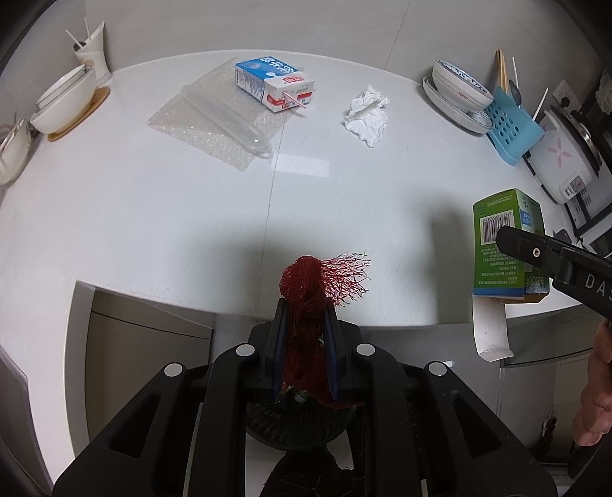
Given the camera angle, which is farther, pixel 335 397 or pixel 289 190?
pixel 289 190

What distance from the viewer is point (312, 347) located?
10.4 cm

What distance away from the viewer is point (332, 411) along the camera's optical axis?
0.475 meters

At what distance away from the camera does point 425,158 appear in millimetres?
284

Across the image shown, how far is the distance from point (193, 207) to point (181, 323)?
1.477 ft

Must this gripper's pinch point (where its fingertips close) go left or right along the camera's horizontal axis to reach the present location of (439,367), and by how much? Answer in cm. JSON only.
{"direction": "right", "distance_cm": 4.6}

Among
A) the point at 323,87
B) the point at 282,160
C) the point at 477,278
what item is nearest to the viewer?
the point at 477,278

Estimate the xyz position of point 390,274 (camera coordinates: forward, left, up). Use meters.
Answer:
(0.206, -0.080, -0.021)

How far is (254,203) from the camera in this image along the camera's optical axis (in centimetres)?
21.6

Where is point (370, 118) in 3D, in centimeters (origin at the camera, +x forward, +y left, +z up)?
(27.5, -9.0, 18.1)

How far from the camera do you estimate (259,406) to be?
54.0 cm

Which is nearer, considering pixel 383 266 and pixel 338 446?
pixel 383 266

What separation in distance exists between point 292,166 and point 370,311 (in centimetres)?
16.4

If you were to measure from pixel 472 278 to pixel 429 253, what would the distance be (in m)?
0.069

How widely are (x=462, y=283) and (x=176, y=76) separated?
56.9 centimetres

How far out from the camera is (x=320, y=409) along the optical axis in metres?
0.523

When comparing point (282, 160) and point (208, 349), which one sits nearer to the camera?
point (282, 160)

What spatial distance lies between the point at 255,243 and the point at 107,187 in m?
0.207

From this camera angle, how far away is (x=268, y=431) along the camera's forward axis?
0.424 meters

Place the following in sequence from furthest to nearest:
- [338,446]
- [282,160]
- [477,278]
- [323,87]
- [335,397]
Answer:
[338,446] > [323,87] > [282,160] > [477,278] > [335,397]

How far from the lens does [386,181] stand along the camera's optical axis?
0.251 meters

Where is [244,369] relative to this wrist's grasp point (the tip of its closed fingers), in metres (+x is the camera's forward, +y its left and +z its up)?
(-0.062, 0.019, -0.004)

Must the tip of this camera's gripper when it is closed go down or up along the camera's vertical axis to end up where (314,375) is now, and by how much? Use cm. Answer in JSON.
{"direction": "down", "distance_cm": 2.2}

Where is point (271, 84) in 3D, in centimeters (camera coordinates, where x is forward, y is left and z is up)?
(23.5, 4.0, 20.7)

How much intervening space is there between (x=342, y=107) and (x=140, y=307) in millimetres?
466

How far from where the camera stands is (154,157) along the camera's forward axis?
22.4 centimetres

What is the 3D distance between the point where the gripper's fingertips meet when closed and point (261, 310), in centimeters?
6.0
